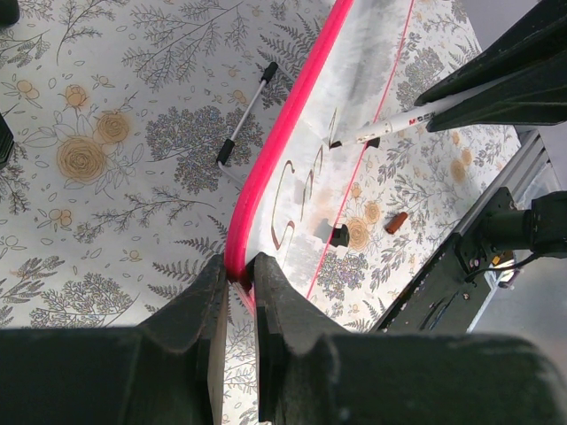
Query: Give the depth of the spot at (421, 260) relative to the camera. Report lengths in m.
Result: Somewhere near 0.560 m.
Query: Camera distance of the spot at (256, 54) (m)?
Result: Roughly 0.433 m from the viewpoint.
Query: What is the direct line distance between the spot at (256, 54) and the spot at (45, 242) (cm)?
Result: They're about 29.6 cm apart.
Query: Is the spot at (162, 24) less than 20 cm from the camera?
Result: nope
